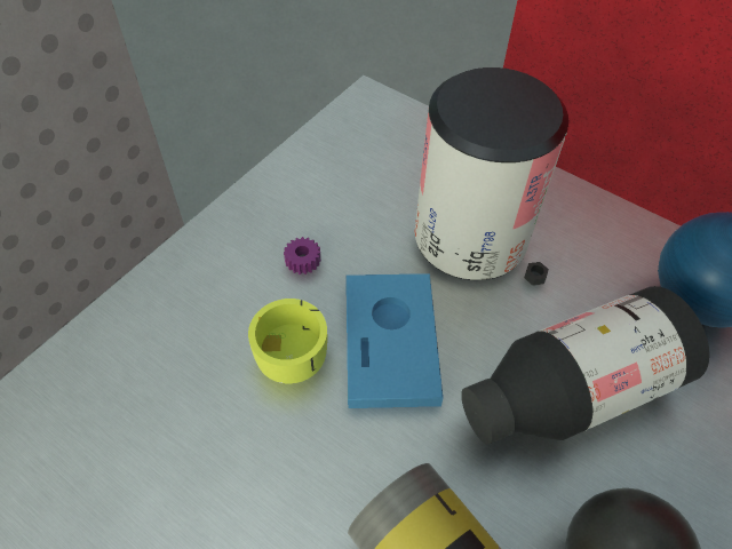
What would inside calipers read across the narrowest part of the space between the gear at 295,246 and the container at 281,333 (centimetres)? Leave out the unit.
3.4
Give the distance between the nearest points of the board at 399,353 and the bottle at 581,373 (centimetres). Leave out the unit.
1.4
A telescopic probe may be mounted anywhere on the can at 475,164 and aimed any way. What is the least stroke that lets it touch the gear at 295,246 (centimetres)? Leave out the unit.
6.2
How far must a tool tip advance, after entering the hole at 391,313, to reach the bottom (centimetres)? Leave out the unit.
0.7
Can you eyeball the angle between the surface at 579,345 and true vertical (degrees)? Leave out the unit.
84
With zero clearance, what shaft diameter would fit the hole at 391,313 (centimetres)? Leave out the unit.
2.3
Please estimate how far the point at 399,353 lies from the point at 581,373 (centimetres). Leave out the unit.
10.1
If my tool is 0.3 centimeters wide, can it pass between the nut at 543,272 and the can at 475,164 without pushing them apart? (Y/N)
Y.
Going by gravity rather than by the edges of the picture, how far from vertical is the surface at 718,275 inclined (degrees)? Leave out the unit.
40
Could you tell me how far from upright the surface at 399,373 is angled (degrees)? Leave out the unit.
90
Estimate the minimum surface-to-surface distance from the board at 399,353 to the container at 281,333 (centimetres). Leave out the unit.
1.1
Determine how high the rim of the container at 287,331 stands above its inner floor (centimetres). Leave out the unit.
2.0
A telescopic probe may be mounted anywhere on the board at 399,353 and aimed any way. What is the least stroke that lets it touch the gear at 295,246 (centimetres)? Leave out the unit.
2.2
